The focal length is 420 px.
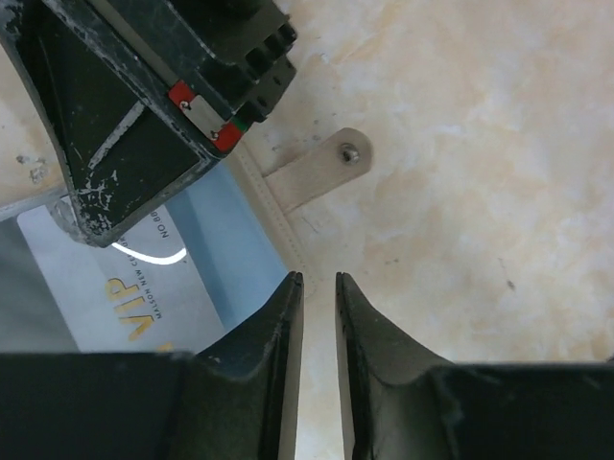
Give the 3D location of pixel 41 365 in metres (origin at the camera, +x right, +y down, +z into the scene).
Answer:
(-0.022, 0.011, 0.035)

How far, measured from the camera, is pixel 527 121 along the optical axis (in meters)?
0.236

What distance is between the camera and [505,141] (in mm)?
233

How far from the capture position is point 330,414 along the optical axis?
0.212 meters

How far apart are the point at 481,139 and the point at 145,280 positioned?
0.188m

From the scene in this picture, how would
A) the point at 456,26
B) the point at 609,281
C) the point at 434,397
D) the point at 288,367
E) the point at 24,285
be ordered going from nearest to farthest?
the point at 434,397
the point at 288,367
the point at 24,285
the point at 456,26
the point at 609,281

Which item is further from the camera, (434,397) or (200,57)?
(200,57)

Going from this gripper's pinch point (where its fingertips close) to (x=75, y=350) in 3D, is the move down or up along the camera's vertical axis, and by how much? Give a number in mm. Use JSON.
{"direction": "down", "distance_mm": 28}

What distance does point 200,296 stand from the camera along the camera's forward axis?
183 mm

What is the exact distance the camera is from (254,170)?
0.649 feet

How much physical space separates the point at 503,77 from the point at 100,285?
233 millimetres

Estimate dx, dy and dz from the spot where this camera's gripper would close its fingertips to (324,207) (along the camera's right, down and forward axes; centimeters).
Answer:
(0.5, -3.1, 5.8)

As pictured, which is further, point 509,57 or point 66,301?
point 509,57

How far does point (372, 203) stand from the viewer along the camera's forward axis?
8.42 inches

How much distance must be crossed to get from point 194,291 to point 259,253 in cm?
3.3

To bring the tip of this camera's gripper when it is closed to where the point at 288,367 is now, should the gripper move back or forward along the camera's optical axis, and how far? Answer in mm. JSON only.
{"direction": "back", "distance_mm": 66}

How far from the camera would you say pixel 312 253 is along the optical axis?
0.678ft

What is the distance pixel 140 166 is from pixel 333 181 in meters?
0.100

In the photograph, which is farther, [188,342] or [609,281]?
[609,281]

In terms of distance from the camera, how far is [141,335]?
17.5 centimetres

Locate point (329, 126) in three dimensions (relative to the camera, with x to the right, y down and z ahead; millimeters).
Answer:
(11, -52, 207)

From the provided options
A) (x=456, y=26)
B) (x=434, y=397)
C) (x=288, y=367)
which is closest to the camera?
(x=434, y=397)

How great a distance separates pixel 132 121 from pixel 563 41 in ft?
0.822

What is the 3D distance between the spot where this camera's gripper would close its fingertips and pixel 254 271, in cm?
4.9

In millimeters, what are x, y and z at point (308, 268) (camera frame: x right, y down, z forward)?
(1, 19, 206)

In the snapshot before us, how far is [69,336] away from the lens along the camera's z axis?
16.6 centimetres
